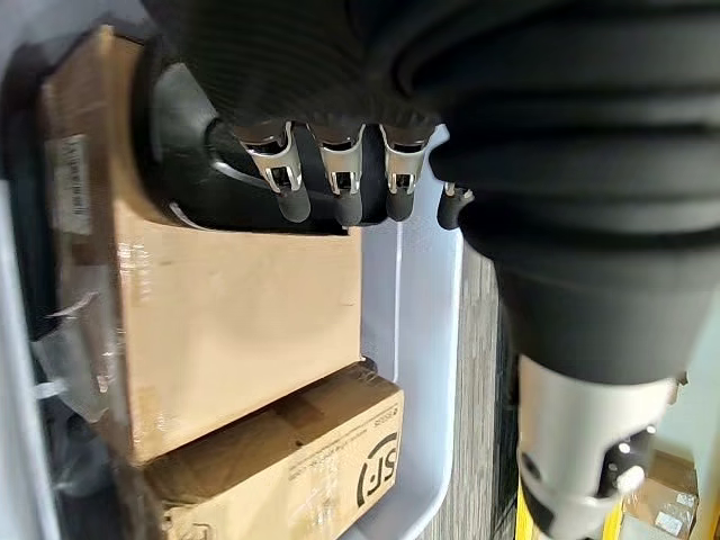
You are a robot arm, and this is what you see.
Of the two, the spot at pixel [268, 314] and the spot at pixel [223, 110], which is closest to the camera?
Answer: The spot at pixel [223, 110].
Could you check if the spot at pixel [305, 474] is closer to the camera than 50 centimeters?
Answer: Yes.
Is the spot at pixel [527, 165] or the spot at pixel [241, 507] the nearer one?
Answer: The spot at pixel [527, 165].
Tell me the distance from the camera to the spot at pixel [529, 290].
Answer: 6.2 centimeters.
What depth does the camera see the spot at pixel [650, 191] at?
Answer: 4.8 centimeters.
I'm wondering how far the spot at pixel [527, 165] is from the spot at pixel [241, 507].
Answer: 29.9 centimeters.
